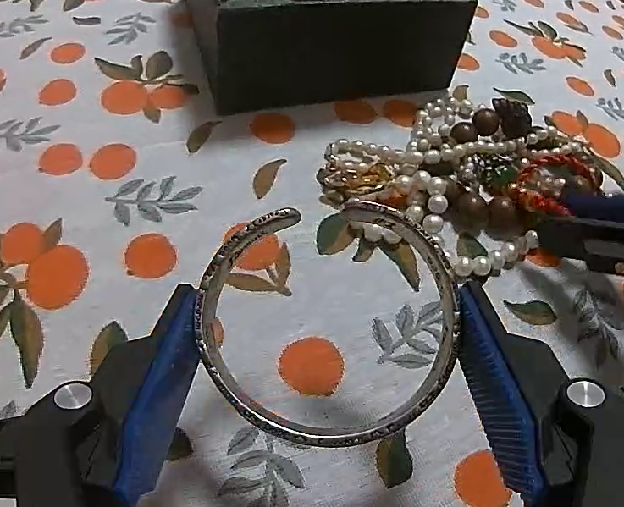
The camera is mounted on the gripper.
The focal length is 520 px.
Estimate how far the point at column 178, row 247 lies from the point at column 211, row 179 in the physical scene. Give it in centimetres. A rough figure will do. 4
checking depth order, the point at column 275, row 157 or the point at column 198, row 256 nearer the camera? point at column 198, row 256
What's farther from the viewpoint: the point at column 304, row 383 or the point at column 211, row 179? point at column 211, row 179
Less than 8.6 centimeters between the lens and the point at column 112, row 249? No.
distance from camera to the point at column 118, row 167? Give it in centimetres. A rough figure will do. 21
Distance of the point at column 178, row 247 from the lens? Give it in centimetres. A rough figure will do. 19
